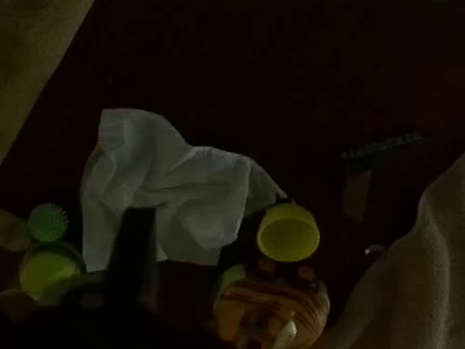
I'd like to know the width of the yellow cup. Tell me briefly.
Width-wise, the yellow cup comes in at 6.2cm.
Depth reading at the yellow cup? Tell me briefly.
The z-distance from the camera to the yellow cup is 65.6cm.
